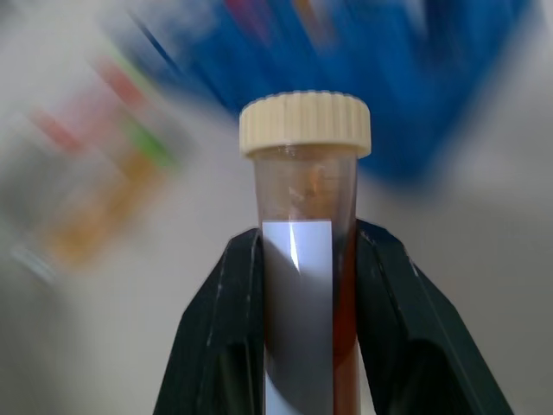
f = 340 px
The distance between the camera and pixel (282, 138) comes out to 7.6cm.
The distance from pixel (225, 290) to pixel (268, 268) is 1.6cm.
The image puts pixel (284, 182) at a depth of 7.9cm.
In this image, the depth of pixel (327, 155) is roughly 7.8cm.
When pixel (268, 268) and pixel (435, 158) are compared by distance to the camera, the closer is pixel (268, 268).
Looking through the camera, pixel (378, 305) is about 6.7cm away.
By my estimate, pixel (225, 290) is 6.6cm from the camera.
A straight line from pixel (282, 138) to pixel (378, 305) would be 4.0cm long.
